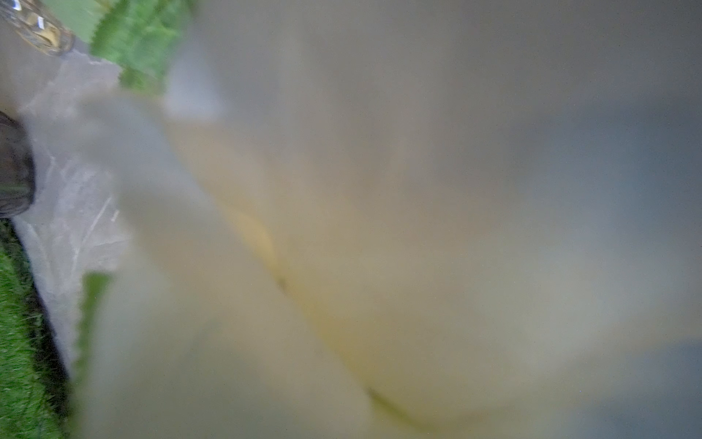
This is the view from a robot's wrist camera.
| depth to point (68, 44) | 0.181 metres |
| distance from point (333, 382) to point (112, 238) | 0.216 metres |
| point (112, 238) camera range | 0.190 metres |
| point (110, 241) depth (from camera) | 0.192 metres |
| point (376, 397) camera range | 0.069 metres |
